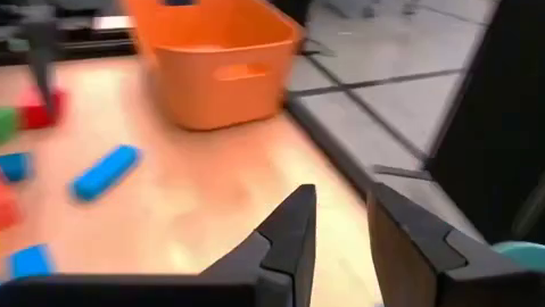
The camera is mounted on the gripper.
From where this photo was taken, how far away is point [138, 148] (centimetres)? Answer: 43 cm.
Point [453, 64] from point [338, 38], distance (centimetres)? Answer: 94 cm.
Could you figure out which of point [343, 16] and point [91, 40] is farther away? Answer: Point [343, 16].
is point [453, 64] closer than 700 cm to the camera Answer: Yep.
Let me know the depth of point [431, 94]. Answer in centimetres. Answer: 234 cm.
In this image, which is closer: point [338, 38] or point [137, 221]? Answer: Point [137, 221].
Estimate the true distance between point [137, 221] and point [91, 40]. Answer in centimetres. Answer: 39 cm.
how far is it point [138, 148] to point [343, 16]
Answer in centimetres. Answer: 335 cm.
